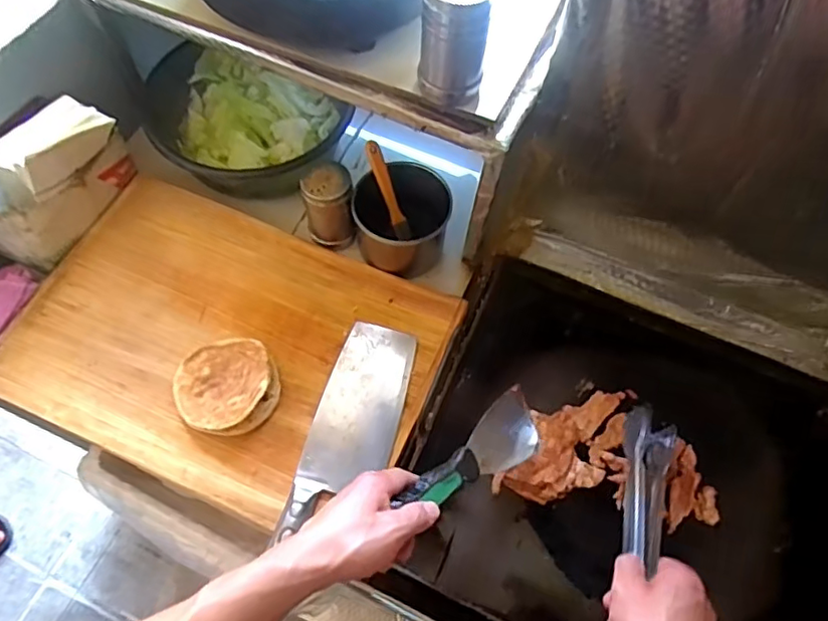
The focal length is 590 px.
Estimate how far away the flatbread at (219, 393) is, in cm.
65.2
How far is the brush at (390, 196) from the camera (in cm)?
74.4
